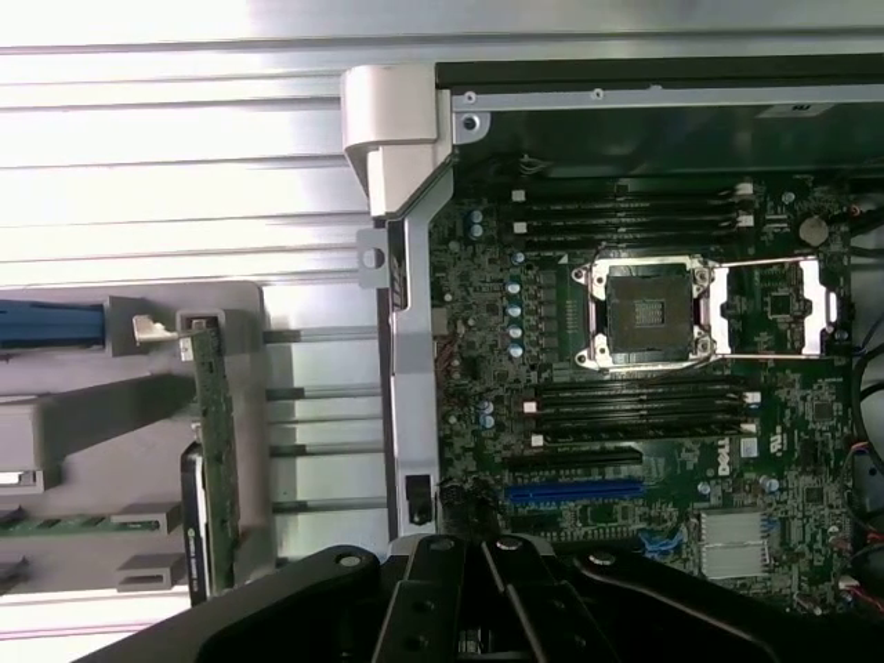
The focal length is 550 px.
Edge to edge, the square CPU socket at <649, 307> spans 5.7 centimeters.
